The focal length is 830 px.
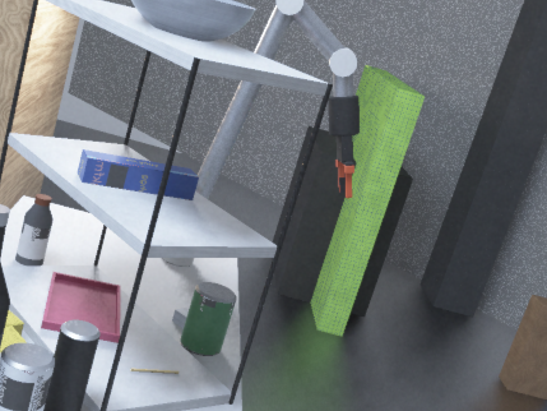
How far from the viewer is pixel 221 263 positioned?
1883 millimetres

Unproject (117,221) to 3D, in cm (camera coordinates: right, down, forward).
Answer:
(-21.3, 2.2, 112.4)

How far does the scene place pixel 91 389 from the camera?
3.855 feet

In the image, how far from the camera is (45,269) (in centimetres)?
152.0

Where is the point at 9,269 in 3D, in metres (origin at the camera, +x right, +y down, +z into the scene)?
(-0.477, 0.116, 1.474)

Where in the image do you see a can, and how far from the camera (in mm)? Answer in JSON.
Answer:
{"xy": [70, 370], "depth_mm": 1079}

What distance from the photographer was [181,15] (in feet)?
3.78

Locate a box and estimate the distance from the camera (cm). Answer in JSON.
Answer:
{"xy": [135, 175], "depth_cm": 127.1}

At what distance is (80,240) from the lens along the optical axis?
1762mm

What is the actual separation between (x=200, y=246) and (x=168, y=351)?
0.30 meters

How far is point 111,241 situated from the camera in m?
1.81

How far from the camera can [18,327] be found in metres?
1.27

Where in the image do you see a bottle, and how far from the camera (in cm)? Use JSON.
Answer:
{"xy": [35, 232], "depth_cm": 153.8}

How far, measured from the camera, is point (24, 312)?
1339 millimetres
